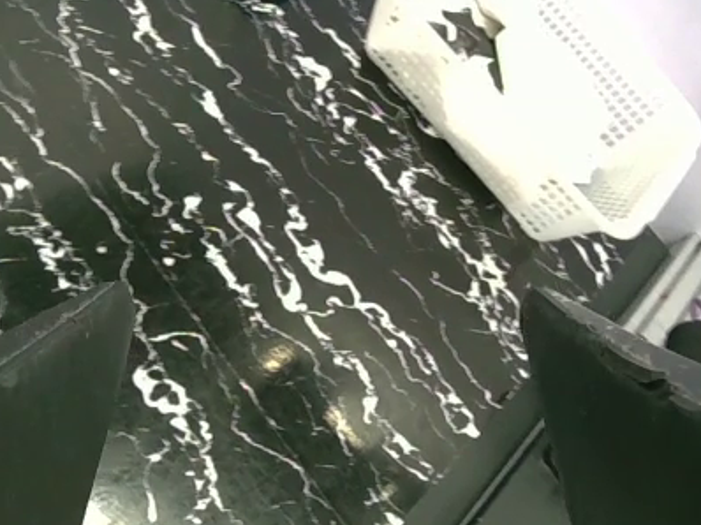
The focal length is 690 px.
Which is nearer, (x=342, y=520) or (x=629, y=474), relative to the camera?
(x=629, y=474)

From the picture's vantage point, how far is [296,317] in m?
0.54

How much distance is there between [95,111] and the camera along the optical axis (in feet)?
1.74

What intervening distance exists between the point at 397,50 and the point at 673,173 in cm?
30.1

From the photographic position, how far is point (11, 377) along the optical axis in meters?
0.10

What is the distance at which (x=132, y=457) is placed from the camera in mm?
446

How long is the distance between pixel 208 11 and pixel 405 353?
36.2 cm

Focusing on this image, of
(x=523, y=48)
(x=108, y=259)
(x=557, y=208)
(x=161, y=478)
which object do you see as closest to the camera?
(x=161, y=478)

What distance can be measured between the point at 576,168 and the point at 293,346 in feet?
1.35

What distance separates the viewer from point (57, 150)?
504 millimetres

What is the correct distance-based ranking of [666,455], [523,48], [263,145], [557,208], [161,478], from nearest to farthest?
[666,455] → [161,478] → [263,145] → [557,208] → [523,48]

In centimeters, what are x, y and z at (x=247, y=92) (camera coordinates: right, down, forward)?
(-9.3, -15.4, 61.0)

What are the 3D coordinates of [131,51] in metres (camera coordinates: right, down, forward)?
(-0.187, -0.179, 0.569)

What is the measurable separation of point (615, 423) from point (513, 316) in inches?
21.80

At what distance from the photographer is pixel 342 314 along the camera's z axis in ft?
1.85

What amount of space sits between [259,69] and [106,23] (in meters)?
0.14

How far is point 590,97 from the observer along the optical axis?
30.40 inches

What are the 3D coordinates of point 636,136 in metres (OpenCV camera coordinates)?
(0.325, -0.144, 0.777)

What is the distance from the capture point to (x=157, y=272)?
1.649 feet

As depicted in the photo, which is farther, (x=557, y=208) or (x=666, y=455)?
(x=557, y=208)

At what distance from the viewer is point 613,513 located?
0.11 metres

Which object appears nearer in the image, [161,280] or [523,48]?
[161,280]

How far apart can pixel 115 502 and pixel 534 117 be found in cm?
56.3
